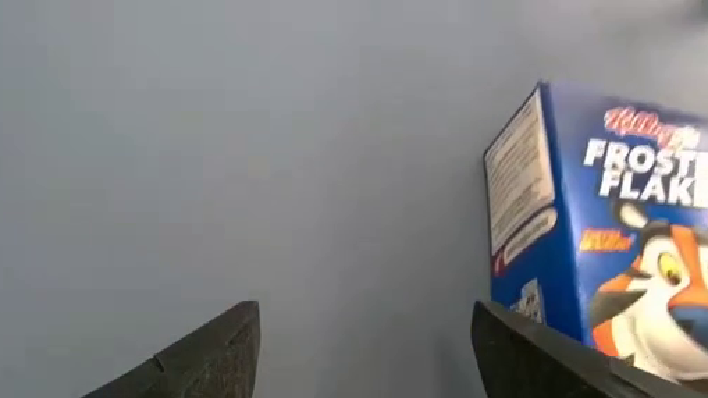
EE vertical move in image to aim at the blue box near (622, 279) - Up
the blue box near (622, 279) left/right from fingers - Right: 0.056m
